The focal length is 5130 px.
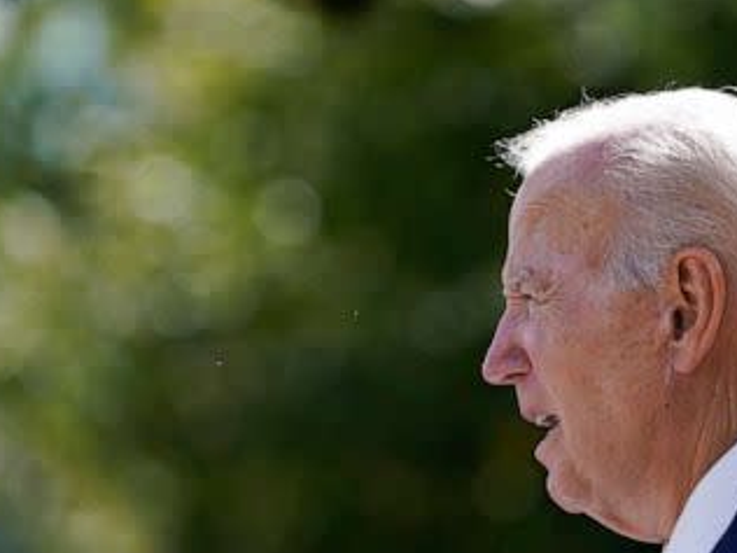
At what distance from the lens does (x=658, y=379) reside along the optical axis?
487 centimetres

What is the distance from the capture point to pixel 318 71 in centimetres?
2724

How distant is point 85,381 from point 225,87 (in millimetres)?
1829

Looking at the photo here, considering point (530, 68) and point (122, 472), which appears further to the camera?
point (122, 472)

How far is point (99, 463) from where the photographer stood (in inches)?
1177

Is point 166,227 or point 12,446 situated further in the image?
point 12,446

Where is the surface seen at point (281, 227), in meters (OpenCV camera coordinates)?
(-0.46, -0.26, 27.01)

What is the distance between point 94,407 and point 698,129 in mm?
23633

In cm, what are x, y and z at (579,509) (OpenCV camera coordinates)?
(21, 24, 516)

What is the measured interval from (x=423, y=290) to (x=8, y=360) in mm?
7370

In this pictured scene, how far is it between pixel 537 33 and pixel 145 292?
428 cm

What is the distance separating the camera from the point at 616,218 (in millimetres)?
4900

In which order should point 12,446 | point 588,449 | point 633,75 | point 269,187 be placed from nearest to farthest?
point 588,449
point 633,75
point 269,187
point 12,446

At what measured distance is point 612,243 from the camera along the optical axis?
16.1 feet

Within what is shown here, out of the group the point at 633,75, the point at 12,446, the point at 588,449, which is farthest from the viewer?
the point at 12,446

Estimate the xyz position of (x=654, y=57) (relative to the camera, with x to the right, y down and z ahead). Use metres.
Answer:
(1.26, -0.97, 22.65)

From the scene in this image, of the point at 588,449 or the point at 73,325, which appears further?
the point at 73,325

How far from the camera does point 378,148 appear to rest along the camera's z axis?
83.2 feet

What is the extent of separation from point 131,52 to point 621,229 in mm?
25062

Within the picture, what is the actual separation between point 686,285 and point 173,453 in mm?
23168

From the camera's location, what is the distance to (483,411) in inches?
918

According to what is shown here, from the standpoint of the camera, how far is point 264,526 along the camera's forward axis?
25.9 m

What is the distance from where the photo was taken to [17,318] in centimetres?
3010
